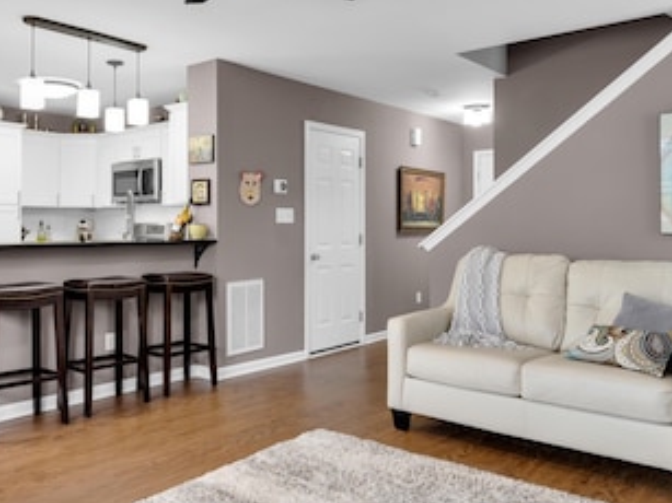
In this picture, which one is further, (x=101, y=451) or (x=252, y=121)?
(x=252, y=121)

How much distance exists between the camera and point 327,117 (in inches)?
234

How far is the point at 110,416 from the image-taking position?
3.93 m

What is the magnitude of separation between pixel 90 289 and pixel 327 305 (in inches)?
101

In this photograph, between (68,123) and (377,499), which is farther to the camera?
(68,123)

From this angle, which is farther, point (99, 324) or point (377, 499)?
point (99, 324)

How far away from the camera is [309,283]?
19.1ft

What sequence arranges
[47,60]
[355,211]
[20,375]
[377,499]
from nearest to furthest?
1. [377,499]
2. [20,375]
3. [47,60]
4. [355,211]

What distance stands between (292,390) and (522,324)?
1.65 meters

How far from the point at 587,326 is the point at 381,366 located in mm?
2100

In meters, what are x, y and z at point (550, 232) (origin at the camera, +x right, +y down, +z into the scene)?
(1.36, -0.13, 4.37)

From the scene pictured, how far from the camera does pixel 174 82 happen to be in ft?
18.3

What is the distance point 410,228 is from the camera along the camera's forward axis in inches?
282

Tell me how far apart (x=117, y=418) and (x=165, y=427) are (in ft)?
1.17

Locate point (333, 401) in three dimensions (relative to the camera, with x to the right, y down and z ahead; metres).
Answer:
(-0.03, 0.98, 4.44)

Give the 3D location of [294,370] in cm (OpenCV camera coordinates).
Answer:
(-36, 95, 533)

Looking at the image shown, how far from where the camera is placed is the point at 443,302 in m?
4.79

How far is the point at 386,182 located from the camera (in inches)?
267

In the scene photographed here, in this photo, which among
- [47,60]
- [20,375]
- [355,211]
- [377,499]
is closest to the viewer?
[377,499]

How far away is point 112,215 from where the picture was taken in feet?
23.2

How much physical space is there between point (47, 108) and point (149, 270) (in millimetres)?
2883

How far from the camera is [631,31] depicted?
4798mm

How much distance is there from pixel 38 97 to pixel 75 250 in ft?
3.34
